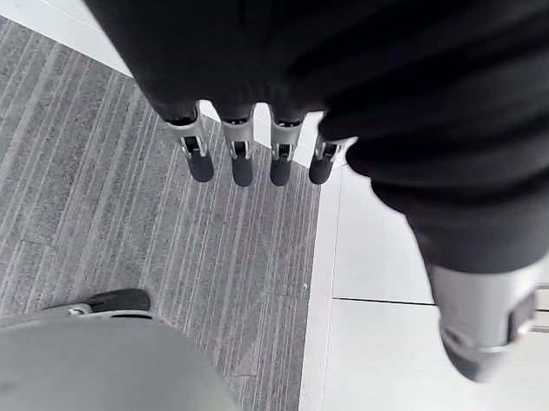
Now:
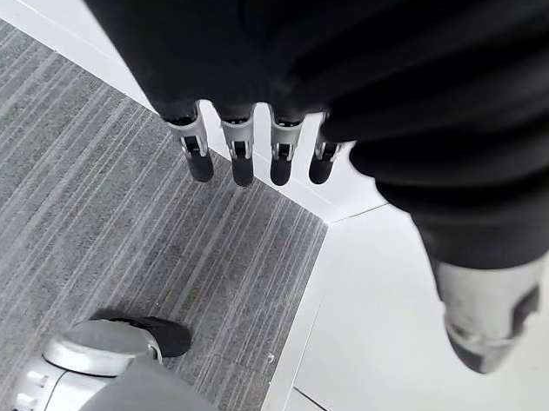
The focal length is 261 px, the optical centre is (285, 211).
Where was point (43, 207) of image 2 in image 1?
[101, 200]
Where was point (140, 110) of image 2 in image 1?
hidden
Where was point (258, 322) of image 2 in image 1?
[291, 262]
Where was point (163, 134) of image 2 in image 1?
hidden
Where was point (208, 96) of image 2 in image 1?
on the gripper
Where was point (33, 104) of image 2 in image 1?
[56, 101]
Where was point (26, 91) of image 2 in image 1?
[44, 88]
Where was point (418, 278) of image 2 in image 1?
hidden
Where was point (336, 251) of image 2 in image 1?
[337, 196]
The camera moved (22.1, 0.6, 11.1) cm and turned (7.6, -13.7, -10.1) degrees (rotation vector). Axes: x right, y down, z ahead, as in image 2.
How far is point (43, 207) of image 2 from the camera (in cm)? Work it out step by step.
In image 1: (101, 200)
Lens distortion: small
Without the rotation = (101, 200) rotated by (-7.6, 13.7, 10.1) degrees = (184, 211)
Shift in x = 184 - 43 = 141 px
Pixels from centre = 184 - 285 = -101 px
Depth = (focal length * move right - pixels from centre * move ahead) / shift = (261 * 22.1 - (-101) * 11.1) / 141 = (5768.1 - (-1121.1)) / 141 = 6889.2 / 141 = 48.9 cm
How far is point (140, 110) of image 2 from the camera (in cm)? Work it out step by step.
In image 1: hidden, so can't triangulate
Depth by eye ≈ 58.7 cm
